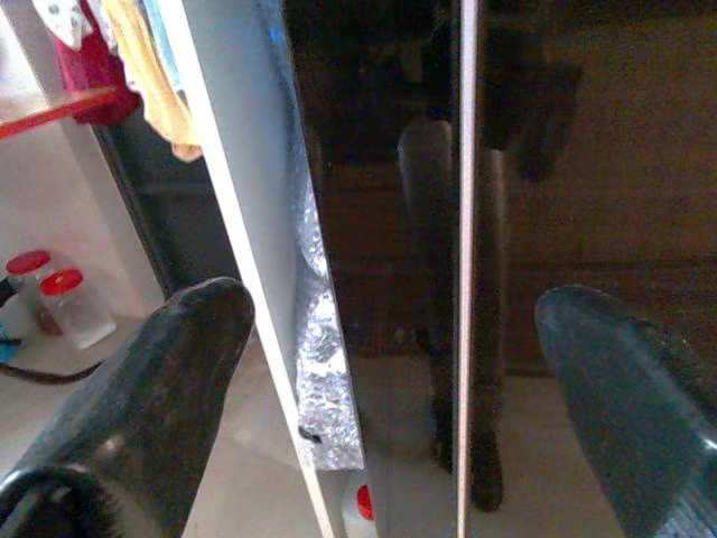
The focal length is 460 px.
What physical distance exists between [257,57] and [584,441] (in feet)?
1.202

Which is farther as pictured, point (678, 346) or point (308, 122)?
point (308, 122)

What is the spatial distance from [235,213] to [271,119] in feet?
0.302

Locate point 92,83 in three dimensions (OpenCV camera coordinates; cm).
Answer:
(-52.0, -35.6, 89.3)

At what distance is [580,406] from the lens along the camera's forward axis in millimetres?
84

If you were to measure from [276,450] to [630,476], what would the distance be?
936 millimetres

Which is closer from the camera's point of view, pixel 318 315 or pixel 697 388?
pixel 697 388

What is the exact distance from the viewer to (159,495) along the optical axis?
62 mm

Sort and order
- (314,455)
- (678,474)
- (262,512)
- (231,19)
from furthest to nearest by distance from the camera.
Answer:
(262,512)
(314,455)
(231,19)
(678,474)

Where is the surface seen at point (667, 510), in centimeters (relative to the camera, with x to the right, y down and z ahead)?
(4.2, 3.4, 6.2)

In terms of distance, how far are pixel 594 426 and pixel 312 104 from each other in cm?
12.3

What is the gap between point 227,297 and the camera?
0.090 metres

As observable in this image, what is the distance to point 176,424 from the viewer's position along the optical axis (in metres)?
0.066

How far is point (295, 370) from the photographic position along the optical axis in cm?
47.2

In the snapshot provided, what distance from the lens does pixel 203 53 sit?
0.997ft

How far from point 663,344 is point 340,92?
11.5cm

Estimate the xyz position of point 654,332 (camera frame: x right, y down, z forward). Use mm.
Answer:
(48, 11, 72)

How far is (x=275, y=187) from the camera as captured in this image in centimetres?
41.0

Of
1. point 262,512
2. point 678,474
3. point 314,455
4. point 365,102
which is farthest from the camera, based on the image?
point 262,512

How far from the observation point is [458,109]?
0.135 m

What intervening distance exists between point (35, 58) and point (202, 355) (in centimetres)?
123.3

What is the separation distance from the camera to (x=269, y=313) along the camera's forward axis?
1.387 ft

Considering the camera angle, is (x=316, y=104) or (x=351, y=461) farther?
(x=351, y=461)
